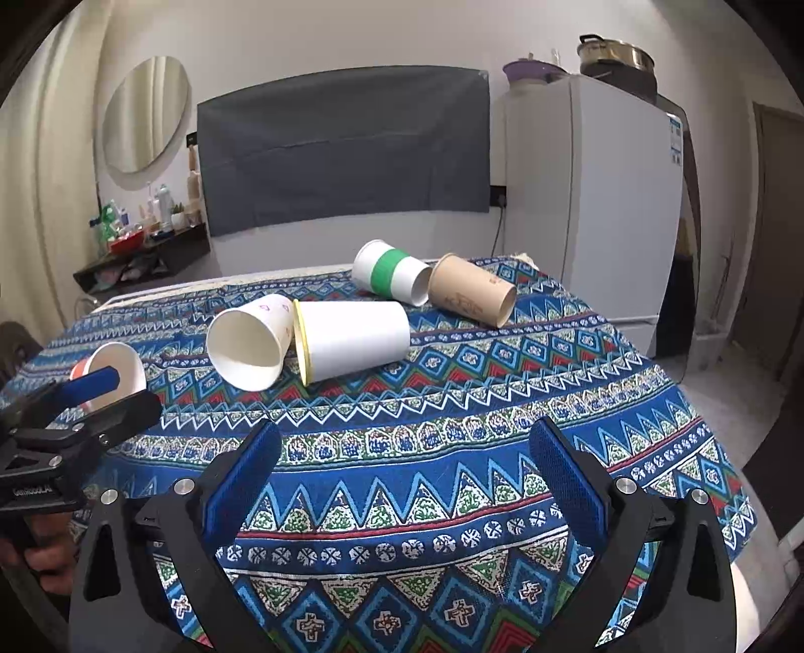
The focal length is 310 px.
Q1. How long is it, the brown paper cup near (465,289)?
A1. Approx. 9.9 centimetres

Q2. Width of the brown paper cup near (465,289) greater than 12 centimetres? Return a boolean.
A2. False

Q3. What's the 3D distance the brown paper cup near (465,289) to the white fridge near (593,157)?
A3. Approx. 63.1 centimetres

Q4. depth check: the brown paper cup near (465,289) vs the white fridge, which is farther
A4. The white fridge

